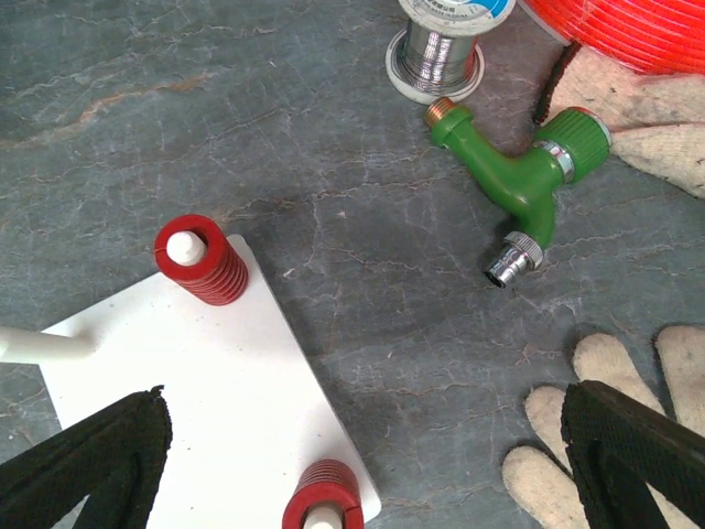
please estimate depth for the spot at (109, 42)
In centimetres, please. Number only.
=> 28.1
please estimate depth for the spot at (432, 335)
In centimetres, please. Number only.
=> 23.6
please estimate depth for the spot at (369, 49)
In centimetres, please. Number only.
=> 28.4
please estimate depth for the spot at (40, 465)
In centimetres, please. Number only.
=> 6.3
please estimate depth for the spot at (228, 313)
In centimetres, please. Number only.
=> 22.2
